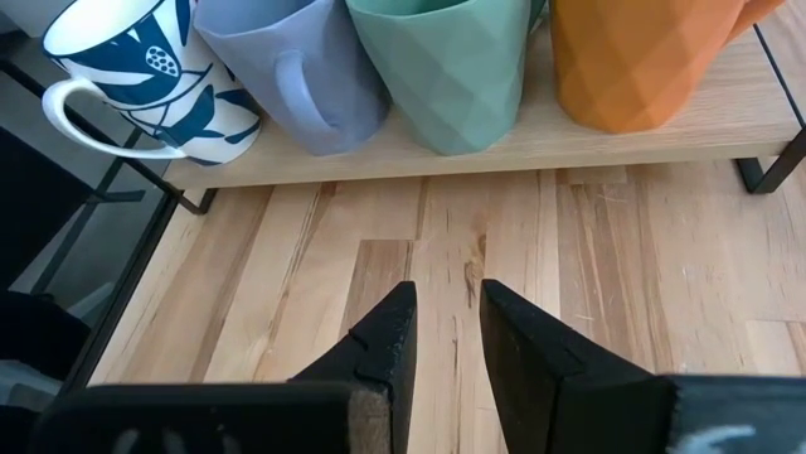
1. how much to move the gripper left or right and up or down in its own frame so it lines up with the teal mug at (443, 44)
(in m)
Right by 0.003 m, up by 0.067 m
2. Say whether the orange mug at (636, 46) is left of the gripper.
No
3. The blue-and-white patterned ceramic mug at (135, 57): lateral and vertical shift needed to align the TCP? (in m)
Left by 0.158 m, up by 0.064 m
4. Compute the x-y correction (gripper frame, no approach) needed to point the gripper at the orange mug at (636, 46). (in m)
Right by 0.087 m, up by 0.067 m
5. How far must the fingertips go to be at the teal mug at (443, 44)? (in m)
0.119 m
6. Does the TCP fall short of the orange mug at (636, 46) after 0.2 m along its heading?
No
